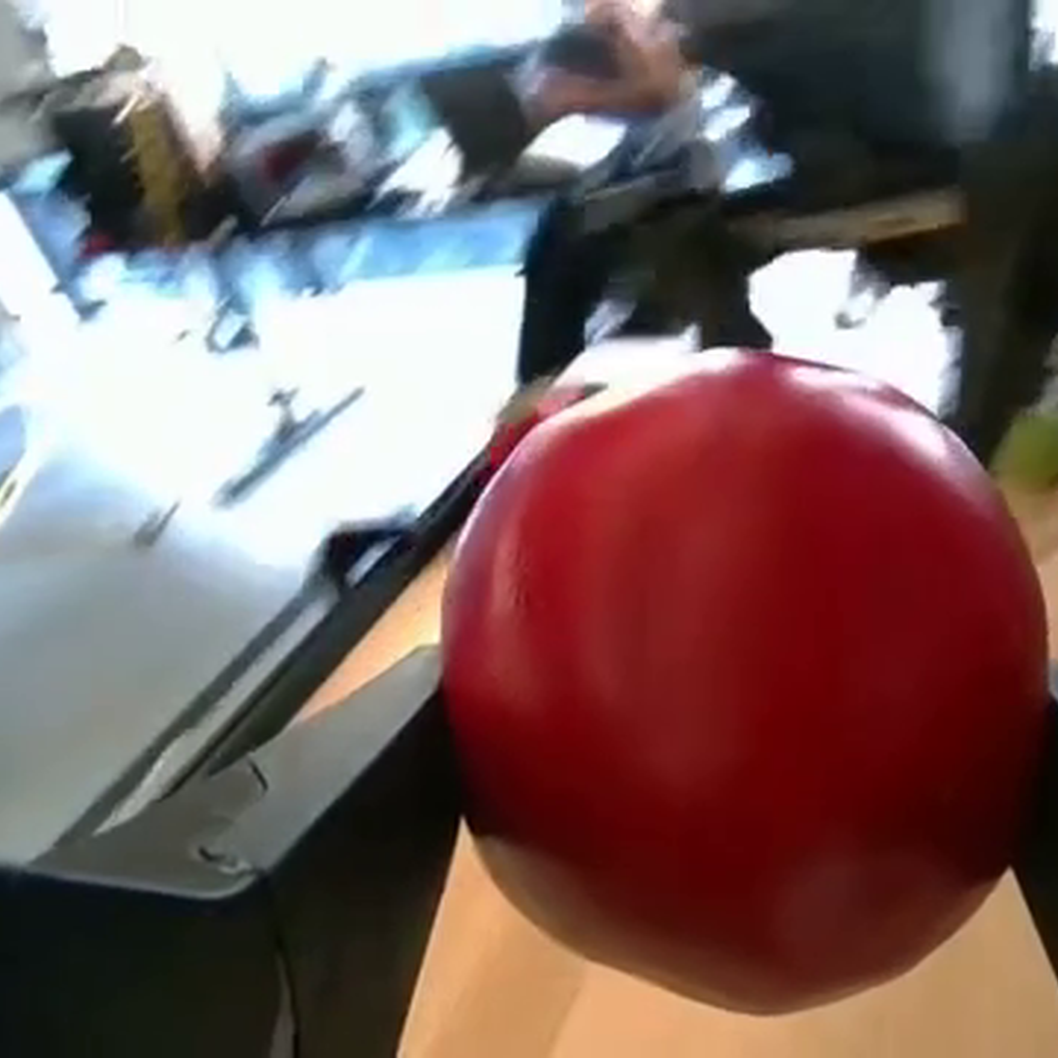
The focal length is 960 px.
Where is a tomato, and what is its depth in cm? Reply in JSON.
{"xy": [745, 656], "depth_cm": 8.0}
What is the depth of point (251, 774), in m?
0.078
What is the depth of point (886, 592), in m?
0.082
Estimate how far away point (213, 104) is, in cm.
231.5
